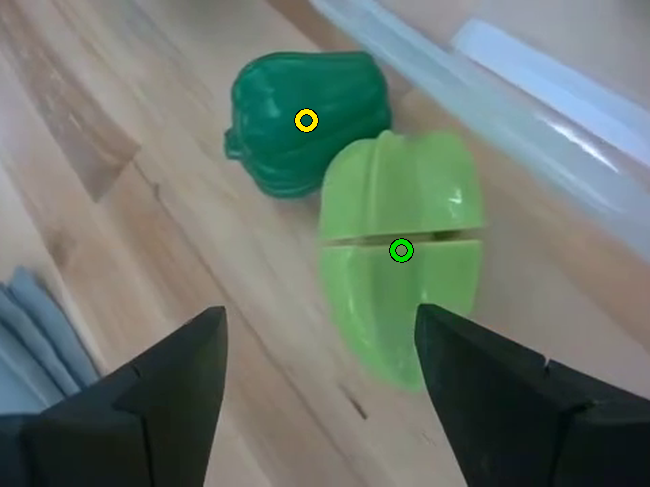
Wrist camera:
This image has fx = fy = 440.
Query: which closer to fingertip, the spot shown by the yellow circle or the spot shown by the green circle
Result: the spot shown by the green circle
